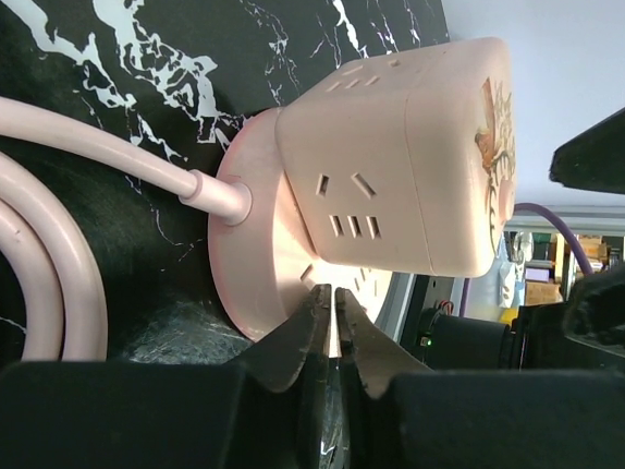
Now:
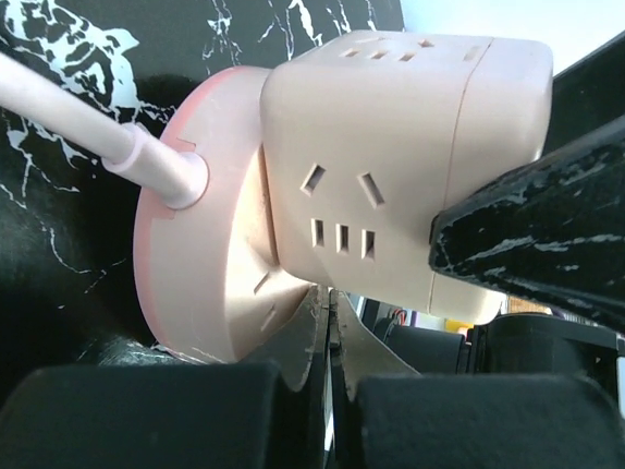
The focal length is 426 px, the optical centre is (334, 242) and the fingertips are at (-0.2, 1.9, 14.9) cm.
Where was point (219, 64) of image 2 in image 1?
[278, 78]
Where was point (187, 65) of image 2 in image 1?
[253, 81]
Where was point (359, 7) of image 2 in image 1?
[402, 18]
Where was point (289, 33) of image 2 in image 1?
[336, 47]
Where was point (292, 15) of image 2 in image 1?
[339, 32]
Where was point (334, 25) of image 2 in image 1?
[378, 37]
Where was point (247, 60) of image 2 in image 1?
[301, 73]
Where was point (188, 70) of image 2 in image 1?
[254, 84]
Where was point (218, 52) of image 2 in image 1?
[277, 69]
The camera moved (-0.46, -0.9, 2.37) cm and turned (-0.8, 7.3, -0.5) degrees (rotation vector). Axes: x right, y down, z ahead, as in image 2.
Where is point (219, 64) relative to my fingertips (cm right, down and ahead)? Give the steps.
Same point in image 1: (278, 78)
Lens distortion: small
Without the rotation = (278, 78) rotated by (0.8, -7.3, 0.5) degrees = (223, 66)
Disparity in x = 223 − 219 = 4 px, too small to triangulate
Depth ≈ 14.4 cm
Right of the camera = (x − centre x) × depth / focal length = (219 − 334) × 14.4 / 426 = -3.9 cm
Down from the camera = (y − centre y) × depth / focal length = (64 − 242) × 14.4 / 426 = -6.0 cm
From the fingertips = (right, down, depth) − fingertips = (-3.9, -6.0, 14.4) − (-0.2, 1.9, 14.9) = (-3.7, -7.9, -0.5) cm
Between the fingers? no
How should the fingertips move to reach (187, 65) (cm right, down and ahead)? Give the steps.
Same point in image 1: (253, 81)
Lens distortion: small
Without the rotation = (253, 81) rotated by (0.8, -7.3, 0.5) degrees = (196, 68)
Disparity in x = 196 − 187 = 9 px, too small to triangulate
Depth ≈ 13.0 cm
Right of the camera = (x − centre x) × depth / focal length = (187 − 334) × 13.0 / 426 = -4.5 cm
Down from the camera = (y − centre y) × depth / focal length = (65 − 242) × 13.0 / 426 = -5.4 cm
From the fingertips = (right, down, depth) − fingertips = (-4.5, -5.4, 13.0) − (-0.2, 1.9, 14.9) = (-4.3, -7.3, -1.9) cm
Between the fingers? no
